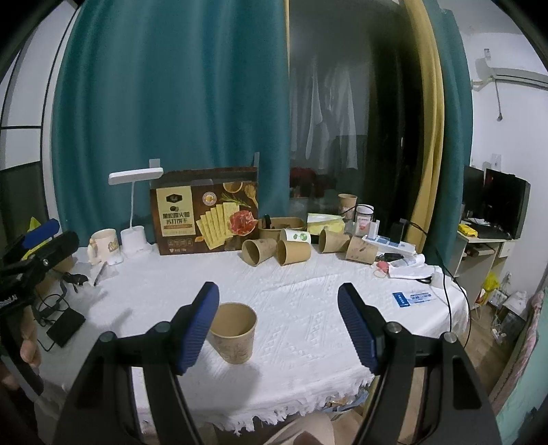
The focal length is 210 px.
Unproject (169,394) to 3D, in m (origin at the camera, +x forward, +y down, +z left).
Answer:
(0.045, 0.050, 0.034)

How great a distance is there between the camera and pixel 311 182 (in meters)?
1.317

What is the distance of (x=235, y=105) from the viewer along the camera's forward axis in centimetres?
62.7

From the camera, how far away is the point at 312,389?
0.270 metres

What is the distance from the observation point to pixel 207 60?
520 mm

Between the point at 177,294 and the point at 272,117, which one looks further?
the point at 272,117

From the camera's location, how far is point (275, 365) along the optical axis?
0.306m

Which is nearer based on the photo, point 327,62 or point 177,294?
point 177,294

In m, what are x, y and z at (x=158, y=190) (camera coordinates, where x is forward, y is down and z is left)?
(0.559, -0.130, 0.370)

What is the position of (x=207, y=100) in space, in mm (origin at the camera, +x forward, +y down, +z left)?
(593, -455, 252)

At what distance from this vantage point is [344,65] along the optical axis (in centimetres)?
113.3

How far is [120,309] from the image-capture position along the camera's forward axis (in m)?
0.369

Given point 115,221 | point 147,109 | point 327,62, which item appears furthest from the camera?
point 327,62

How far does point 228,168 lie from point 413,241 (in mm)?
972

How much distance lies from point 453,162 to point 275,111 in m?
0.901

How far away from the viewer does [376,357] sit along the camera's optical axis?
0.066 m

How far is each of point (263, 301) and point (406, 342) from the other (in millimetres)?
426

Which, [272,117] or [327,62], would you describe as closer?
[272,117]

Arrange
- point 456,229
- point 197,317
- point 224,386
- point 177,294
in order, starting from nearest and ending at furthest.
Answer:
point 197,317, point 224,386, point 177,294, point 456,229

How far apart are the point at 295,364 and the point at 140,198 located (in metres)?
0.736

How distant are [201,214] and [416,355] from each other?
0.643m

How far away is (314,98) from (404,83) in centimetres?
58.8

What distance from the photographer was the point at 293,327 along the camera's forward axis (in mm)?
393
